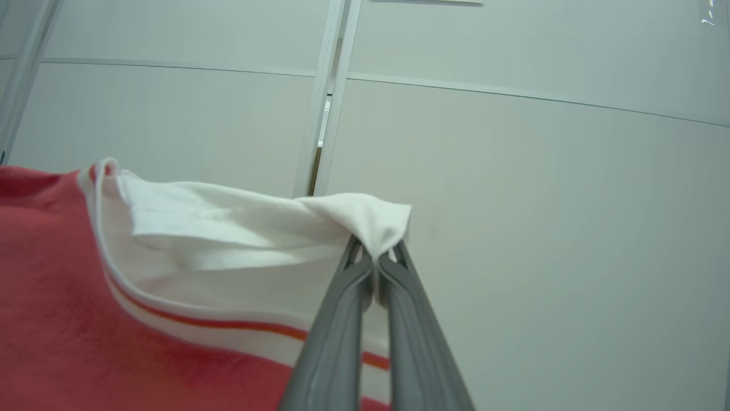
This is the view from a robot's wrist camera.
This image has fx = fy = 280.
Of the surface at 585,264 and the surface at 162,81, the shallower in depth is the surface at 585,264.
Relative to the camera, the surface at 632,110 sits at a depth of 684 mm.
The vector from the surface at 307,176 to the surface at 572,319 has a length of 709 mm.
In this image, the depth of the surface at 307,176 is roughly 730 mm.
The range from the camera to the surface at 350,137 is 732 mm.
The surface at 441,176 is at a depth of 698 mm.
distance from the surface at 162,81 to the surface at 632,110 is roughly 1279 mm
